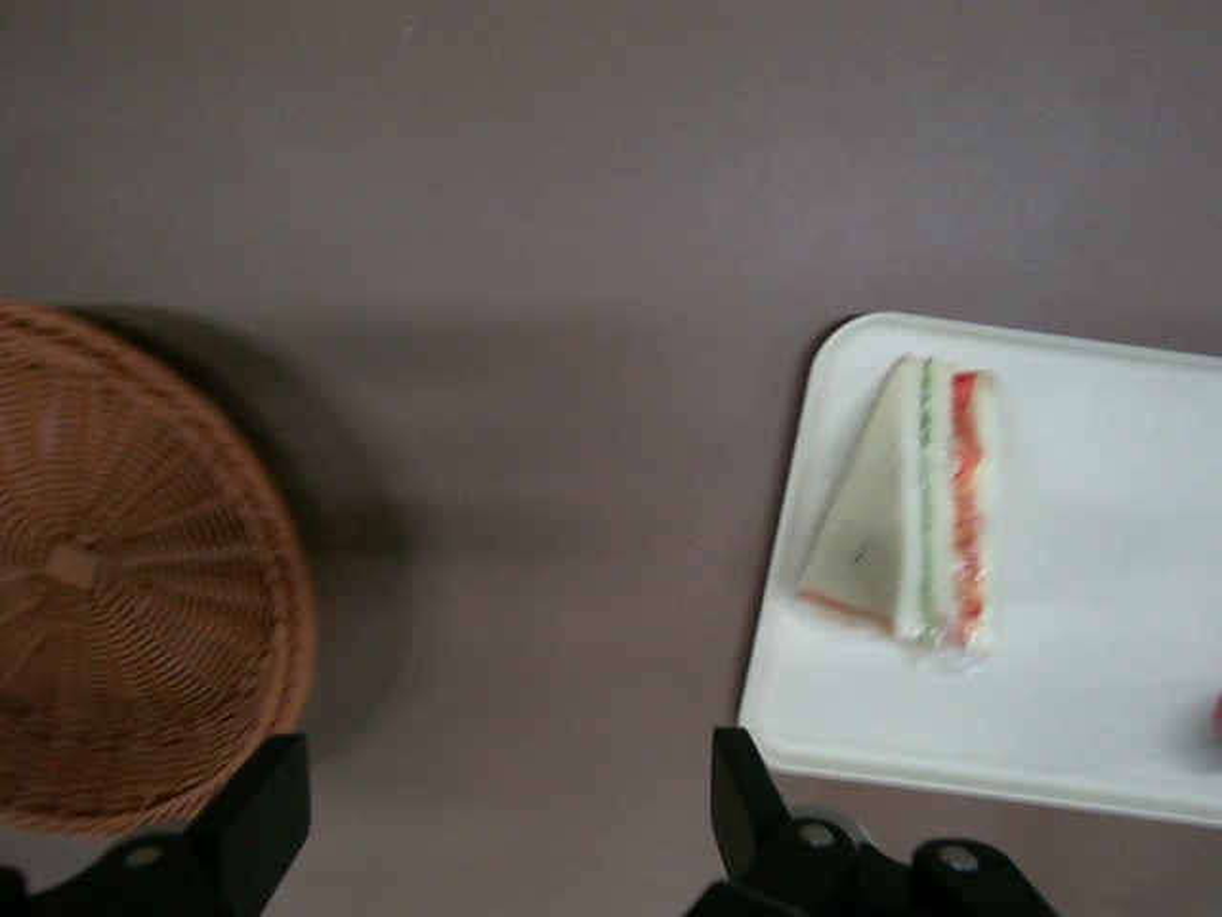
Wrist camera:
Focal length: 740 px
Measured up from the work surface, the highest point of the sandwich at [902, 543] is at 29 mm.
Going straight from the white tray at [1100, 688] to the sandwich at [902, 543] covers 159 mm.
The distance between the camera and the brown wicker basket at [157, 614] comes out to 402 mm.
